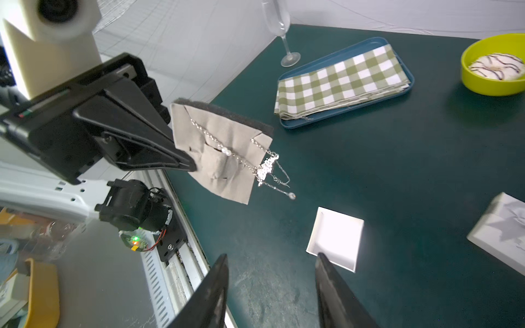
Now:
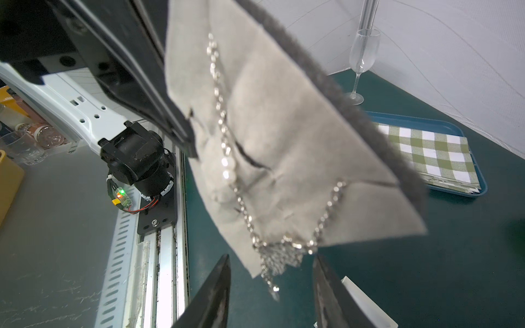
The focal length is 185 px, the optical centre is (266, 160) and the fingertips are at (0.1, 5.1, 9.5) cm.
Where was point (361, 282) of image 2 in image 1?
[333, 202]
